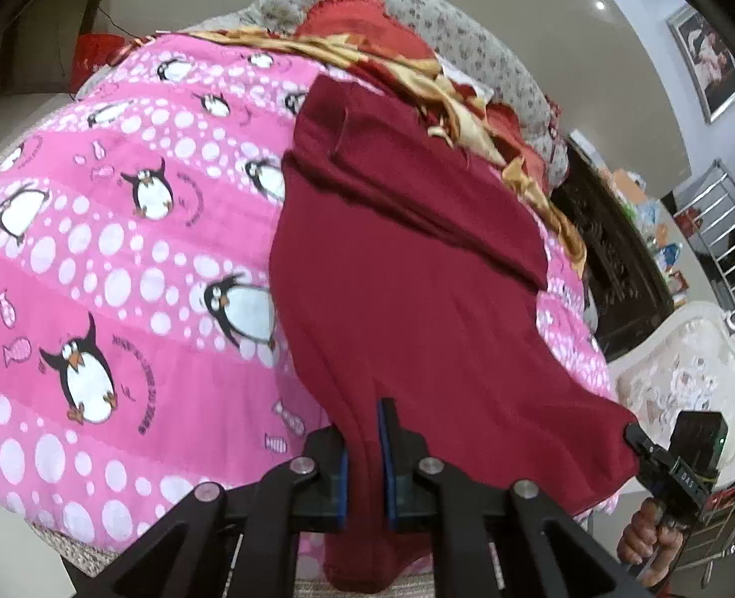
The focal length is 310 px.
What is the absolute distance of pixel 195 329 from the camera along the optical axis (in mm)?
165

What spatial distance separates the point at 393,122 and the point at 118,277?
13.45 inches

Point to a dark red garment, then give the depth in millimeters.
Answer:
[424,284], 293 millimeters

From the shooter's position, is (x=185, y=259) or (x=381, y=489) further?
(x=185, y=259)

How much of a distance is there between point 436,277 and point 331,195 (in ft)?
0.436

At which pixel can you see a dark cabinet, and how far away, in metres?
[620, 264], 0.942 metres

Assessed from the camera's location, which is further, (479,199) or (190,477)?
(479,199)

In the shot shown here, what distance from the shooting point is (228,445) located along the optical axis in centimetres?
14.5

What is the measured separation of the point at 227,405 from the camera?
0.156m

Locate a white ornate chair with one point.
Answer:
(685,365)

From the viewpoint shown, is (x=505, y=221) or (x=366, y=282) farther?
(x=505, y=221)

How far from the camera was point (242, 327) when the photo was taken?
0.184 m

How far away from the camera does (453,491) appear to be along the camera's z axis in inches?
2.43

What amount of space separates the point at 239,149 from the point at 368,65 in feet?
0.962

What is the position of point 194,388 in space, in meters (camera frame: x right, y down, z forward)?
(-0.098, 0.049, 0.149)

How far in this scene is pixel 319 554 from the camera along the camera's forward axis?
13.4cm

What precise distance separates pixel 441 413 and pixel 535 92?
1.244 meters

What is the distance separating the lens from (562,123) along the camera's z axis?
3.911ft

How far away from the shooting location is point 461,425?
223 mm

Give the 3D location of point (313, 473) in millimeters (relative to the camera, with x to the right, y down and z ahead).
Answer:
(-14, 45, 69)

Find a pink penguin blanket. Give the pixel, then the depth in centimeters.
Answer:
(97, 264), 13.6 centimeters
